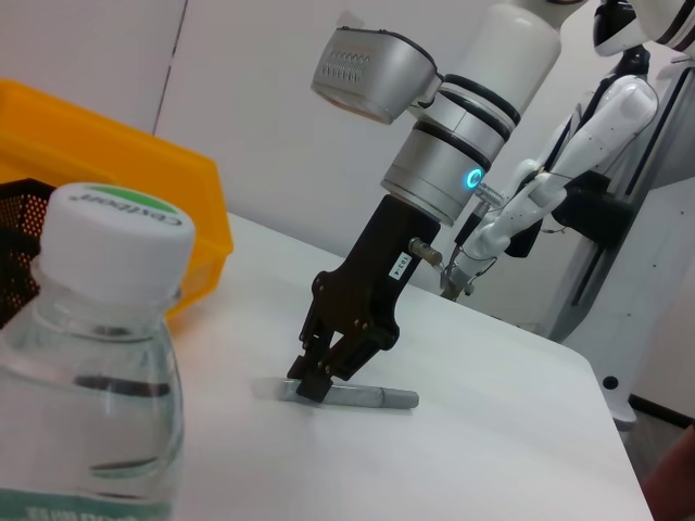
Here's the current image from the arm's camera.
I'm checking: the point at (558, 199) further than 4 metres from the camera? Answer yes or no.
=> no
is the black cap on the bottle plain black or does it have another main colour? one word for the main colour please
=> white
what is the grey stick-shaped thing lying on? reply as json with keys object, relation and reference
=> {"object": "grey stick-shaped thing", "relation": "on", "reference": "white table"}
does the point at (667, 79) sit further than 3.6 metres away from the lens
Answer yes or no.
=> no
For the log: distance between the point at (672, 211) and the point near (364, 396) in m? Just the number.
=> 1.74
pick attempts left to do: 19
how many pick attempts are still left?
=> 19 pick attempts left
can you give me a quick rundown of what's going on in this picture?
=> a robot arm with a black gripper is reaching down to a grey stick-shaped object on a white table. a clear bottle with a white cap and a yellow-orange bin are on the left. another white robot arm is in the background by a pale wall.
